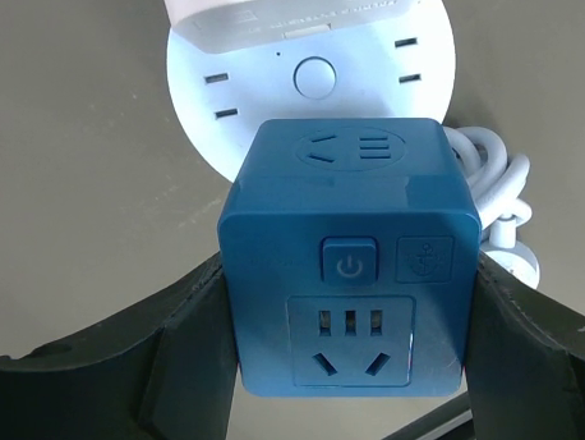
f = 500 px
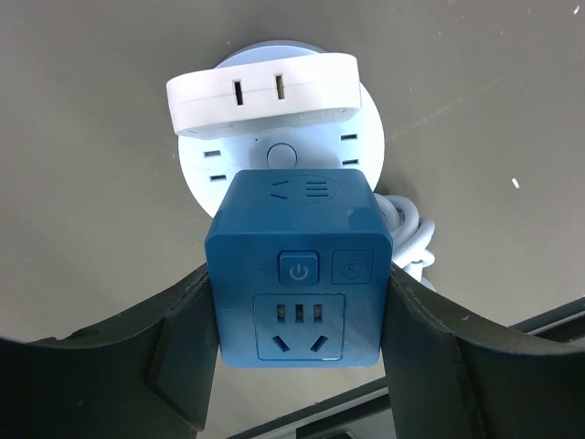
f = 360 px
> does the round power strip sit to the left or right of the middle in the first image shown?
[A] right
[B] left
A
